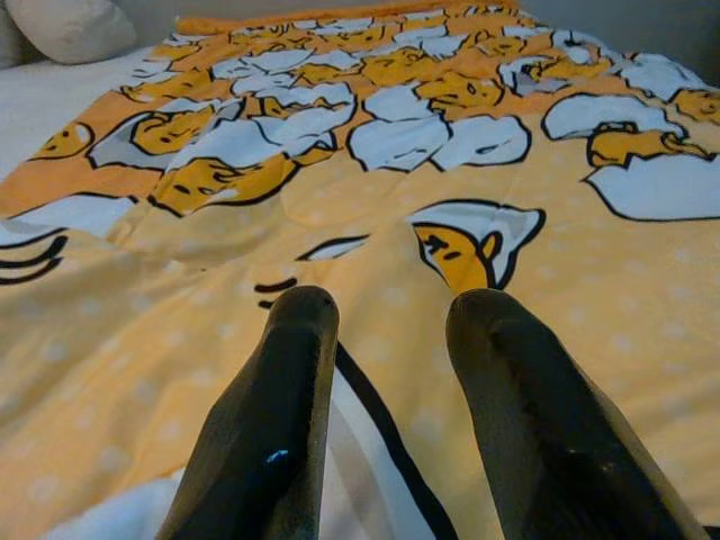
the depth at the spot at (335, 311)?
102mm
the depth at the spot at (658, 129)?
424mm
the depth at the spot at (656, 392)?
210mm
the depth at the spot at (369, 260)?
197mm
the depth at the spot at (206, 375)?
217mm
